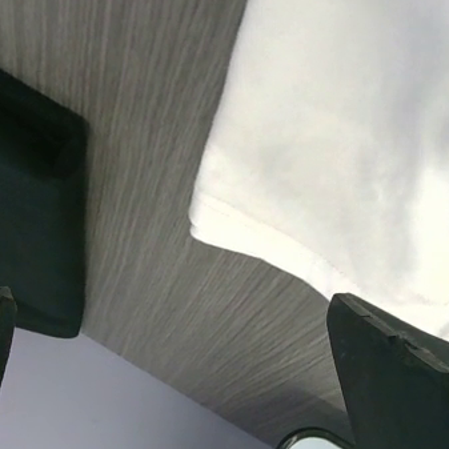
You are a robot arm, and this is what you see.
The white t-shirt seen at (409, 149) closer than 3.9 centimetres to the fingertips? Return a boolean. False
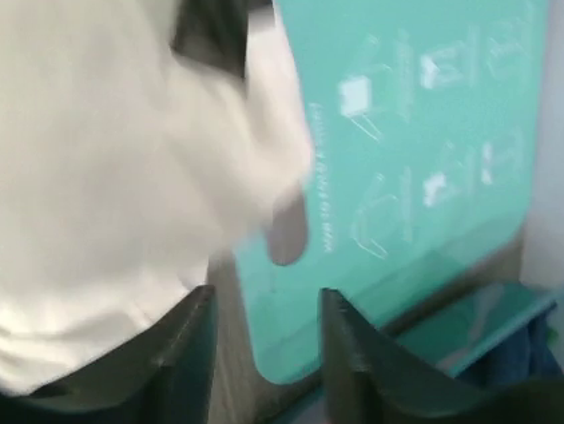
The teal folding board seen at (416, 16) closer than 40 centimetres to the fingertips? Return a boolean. True
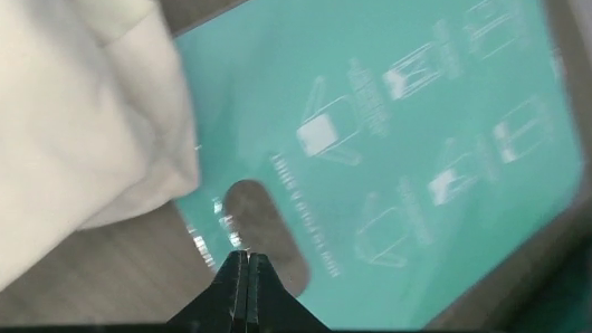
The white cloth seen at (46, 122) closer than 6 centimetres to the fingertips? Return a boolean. False
